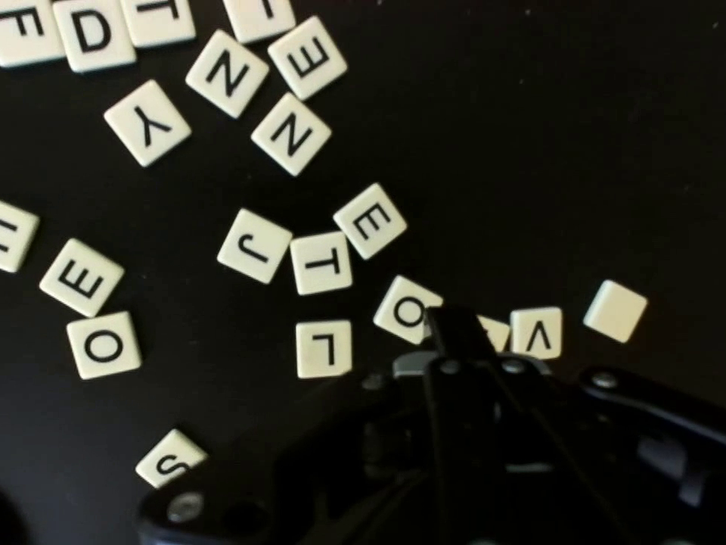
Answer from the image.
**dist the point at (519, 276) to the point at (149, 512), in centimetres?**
about 15.1 cm

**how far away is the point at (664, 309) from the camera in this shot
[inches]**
about 8.4 in

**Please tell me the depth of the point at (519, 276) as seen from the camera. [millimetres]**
about 200 mm

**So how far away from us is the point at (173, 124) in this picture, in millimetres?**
about 169 mm

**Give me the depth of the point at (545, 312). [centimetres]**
about 20.4 cm

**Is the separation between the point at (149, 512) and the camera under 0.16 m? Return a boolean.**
true

